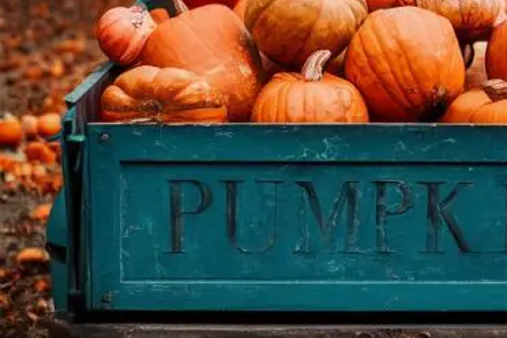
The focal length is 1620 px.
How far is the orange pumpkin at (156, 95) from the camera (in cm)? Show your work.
Endpoints: (100, 97), (226, 100)
Actual size ≈ 34.2 cm
Size in the image = √((226 − 100)² + (100 − 97)²) = 126 px
Depth = focal length × actual size / size in the image = 1620 × 34.2 / 126 = 439.7 cm
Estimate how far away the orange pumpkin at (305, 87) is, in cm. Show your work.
Endpoints: (251, 114), (369, 114)
Actual size ≈ 31.7 cm
Size in the image = 369 − 251 = 118 px
Depth = focal length × actual size / size in the image = 1620 × 31.7 / 118 = 435.2 cm
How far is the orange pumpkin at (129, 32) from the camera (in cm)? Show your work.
Endpoints: (126, 6), (126, 67)
Actual size ≈ 17.8 cm
Size in the image = 67 − 6 = 61 px
Depth = focal length × actual size / size in the image = 1620 × 17.8 / 61 = 472.7 cm
